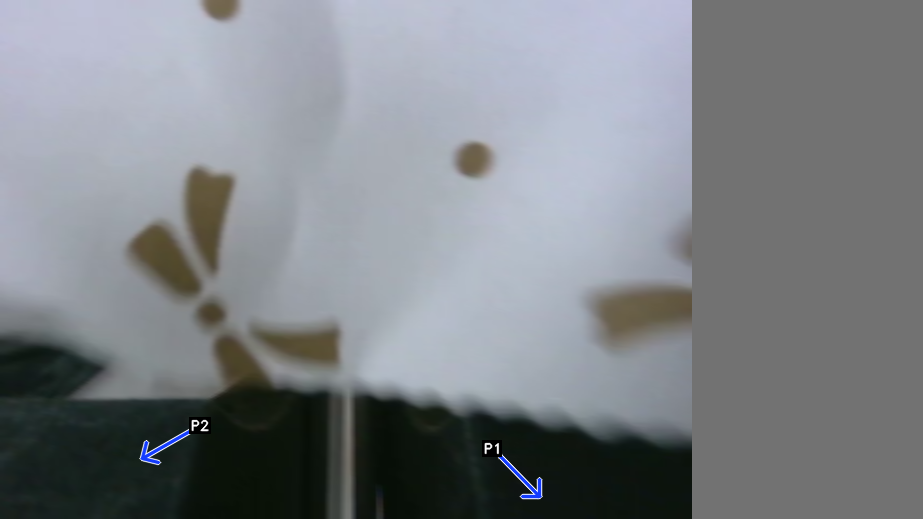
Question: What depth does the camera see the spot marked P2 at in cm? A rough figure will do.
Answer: around 3 cm

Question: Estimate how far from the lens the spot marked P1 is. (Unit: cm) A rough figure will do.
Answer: around 3 cm

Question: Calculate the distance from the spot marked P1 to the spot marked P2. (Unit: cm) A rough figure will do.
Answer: around 3 cm

